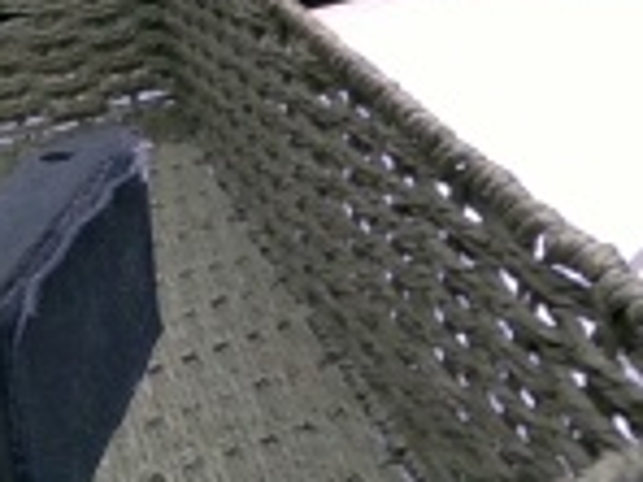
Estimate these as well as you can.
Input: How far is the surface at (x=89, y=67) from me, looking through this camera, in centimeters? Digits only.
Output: 45.2
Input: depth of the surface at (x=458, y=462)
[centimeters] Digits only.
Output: 23.8
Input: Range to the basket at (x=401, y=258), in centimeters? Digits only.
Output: 23.6
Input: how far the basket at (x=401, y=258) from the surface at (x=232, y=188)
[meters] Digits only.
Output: 0.172
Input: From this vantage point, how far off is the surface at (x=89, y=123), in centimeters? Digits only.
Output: 46.5
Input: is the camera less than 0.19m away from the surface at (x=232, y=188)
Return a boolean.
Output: False
